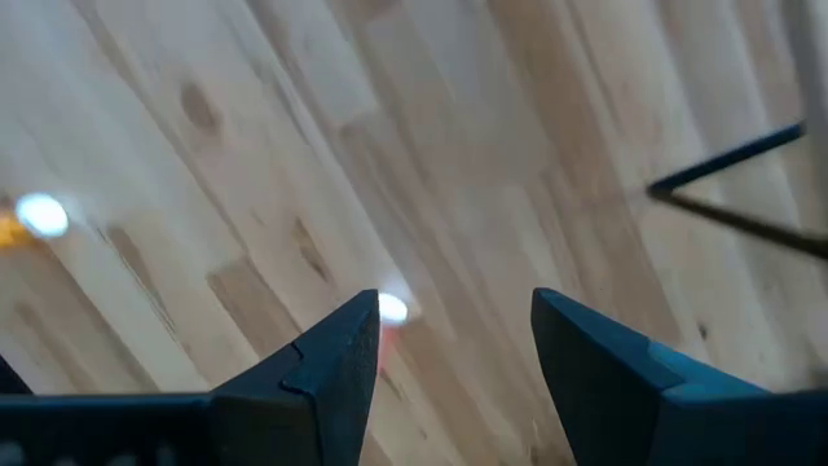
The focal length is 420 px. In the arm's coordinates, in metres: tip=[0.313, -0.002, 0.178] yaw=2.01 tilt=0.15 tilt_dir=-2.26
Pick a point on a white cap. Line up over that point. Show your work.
White cap: at (39, 209)
Going straight down, the gripper lands at: (454, 200)
Offset right in the image ≈ -0.279 m
Offset up in the image ≈ -0.006 m
Image right, in the arm's axes = (cos(yaw), sin(yaw)) = (cos(2.01), sin(2.01)) = (-0.425, 0.905)
Image up, in the arm's axes = (-sin(yaw), cos(yaw)) = (-0.905, -0.425)
Move = offset right × image right + offset up × image up = -0.279 × (-0.425, 0.905) + (-0.006) × (-0.905, -0.425) = (0.124, -0.250) m
Goal = tip + move = (0.313, -0.002) + (0.124, -0.250) = (0.437, -0.252) m
Distance to move = √(0.124² + (-0.250)²) = 0.279 m
Already lined up (within 0.02 m)? 0.279 ≥ 0.02, so no
